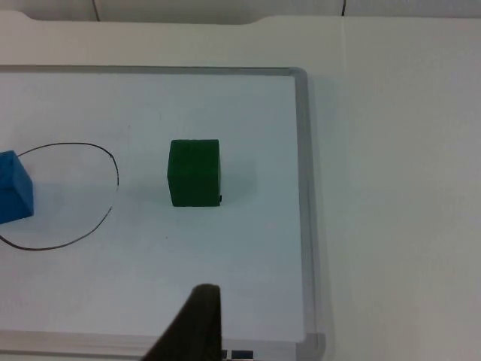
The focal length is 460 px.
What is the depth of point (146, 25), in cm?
69.6
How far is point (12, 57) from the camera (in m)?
0.657
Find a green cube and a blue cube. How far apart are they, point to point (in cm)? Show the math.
Green cube: pixel (194, 171), depth ≈ 43.1 cm
Blue cube: pixel (13, 189), depth ≈ 43.0 cm
Difference in the image plane ≈ 16.8 cm
Depth difference = 43.1 - 43.0 = 0.1 cm
Straight-line distance = √(difference in the image plane² + depth difference²) = √(16.8² + 0.1²) = 16.8 cm
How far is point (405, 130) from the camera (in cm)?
53.4
